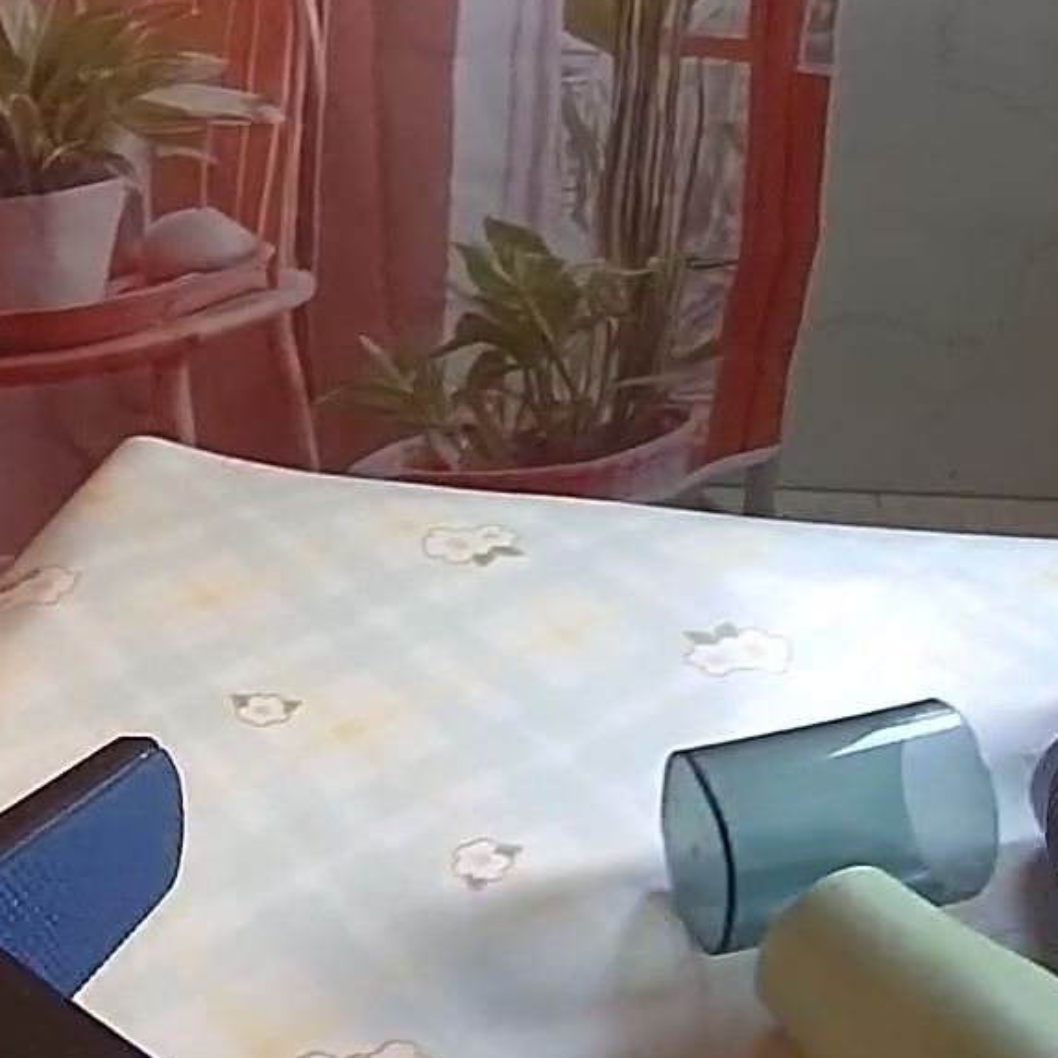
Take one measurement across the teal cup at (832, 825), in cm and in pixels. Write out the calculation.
True span ≈ 9.9 cm
Opposite edges: (666, 860), (993, 792)
Span in pixels = √((993 - 666)² + (860 - 792)²) = 334 px
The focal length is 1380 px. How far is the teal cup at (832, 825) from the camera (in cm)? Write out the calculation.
Distance = focal length · true span / span in pixels = 1380 · 9.9 / 334 = 40.9 cm
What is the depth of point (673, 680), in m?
0.515
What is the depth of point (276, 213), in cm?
91.2
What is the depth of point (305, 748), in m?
0.459
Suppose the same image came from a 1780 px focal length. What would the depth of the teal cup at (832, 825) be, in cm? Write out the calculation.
Distance = focal length · true span / span in pixels = 1780 · 9.9 / 334 = 52.8 cm
